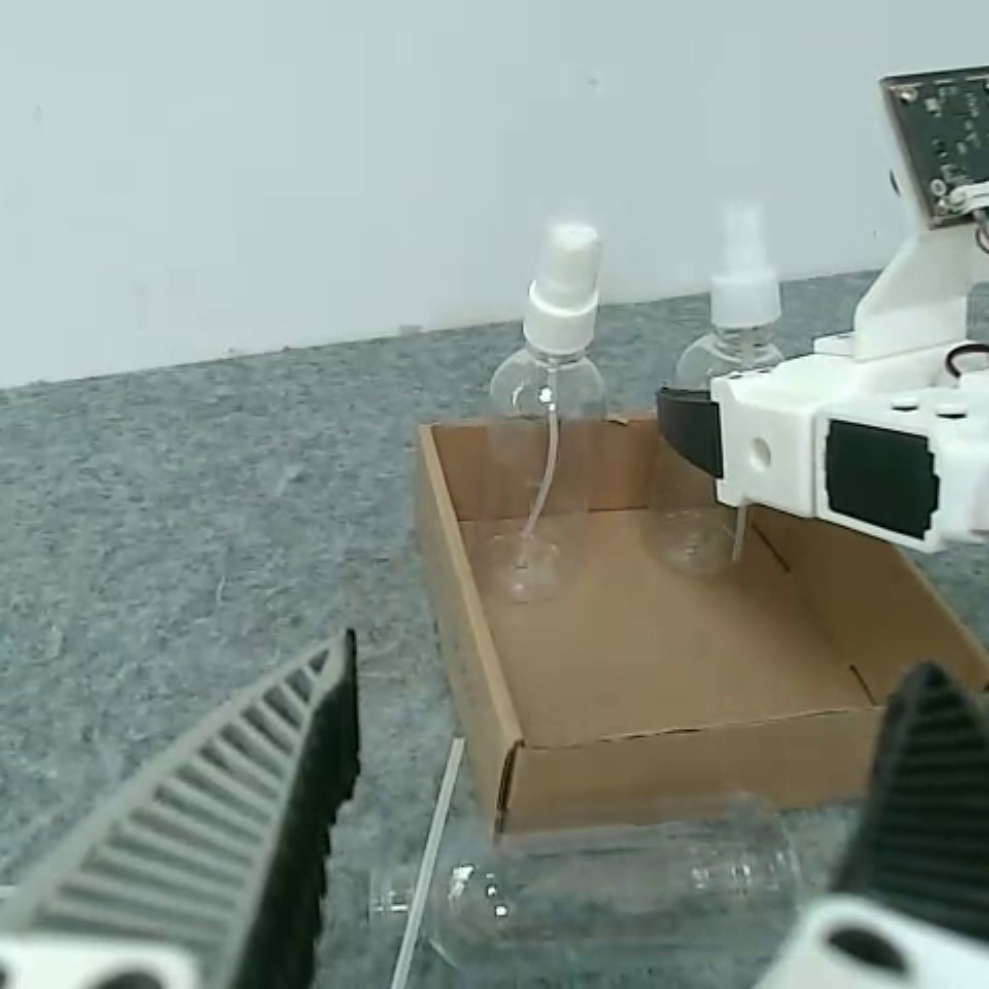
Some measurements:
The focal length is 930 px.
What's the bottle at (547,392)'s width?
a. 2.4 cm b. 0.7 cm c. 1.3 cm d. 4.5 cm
d.
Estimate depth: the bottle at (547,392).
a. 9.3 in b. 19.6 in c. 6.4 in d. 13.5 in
d.
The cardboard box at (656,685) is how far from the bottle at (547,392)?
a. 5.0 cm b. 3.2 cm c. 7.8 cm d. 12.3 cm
d.
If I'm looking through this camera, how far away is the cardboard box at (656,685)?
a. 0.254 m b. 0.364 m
b.
